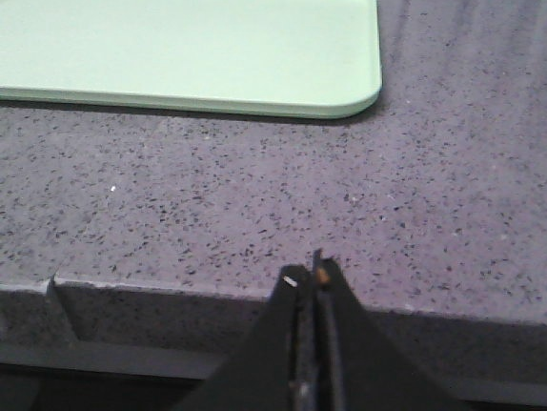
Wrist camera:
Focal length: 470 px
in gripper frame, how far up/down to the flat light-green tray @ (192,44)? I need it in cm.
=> up by 3.5 cm
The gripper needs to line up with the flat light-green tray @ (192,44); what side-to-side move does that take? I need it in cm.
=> left by 9.0 cm
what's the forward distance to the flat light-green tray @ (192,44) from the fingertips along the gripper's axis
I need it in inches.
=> about 10.9 in
